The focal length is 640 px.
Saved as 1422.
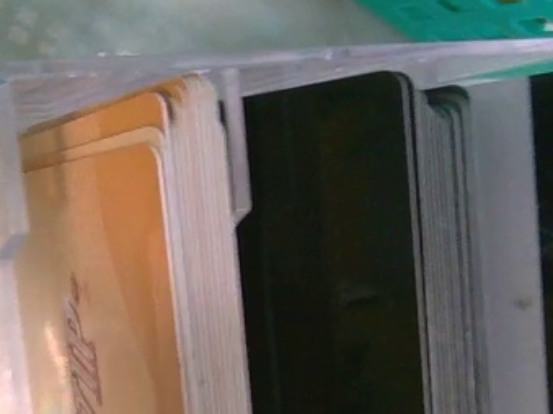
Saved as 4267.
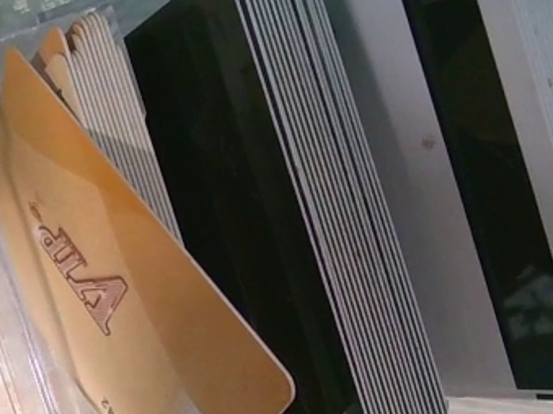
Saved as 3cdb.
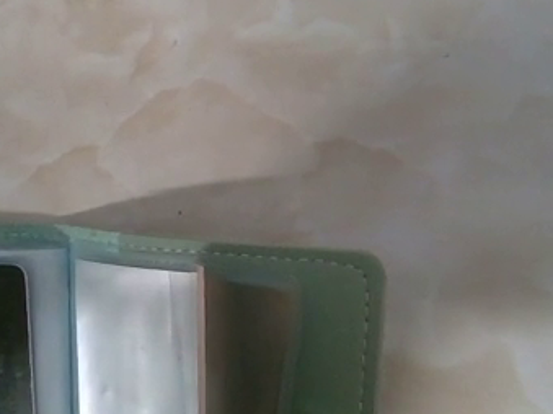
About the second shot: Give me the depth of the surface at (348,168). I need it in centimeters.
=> About 10.5 cm.
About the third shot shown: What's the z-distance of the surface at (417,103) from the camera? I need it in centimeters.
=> About 14.2 cm.
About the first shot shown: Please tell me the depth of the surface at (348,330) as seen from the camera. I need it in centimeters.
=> About 8.7 cm.
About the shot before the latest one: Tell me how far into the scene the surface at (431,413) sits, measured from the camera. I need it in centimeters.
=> About 10.8 cm.
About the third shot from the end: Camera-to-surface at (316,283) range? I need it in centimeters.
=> About 8.9 cm.
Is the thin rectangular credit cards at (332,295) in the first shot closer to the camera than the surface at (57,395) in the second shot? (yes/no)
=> Yes.
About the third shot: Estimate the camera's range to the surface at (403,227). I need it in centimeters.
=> About 14.3 cm.
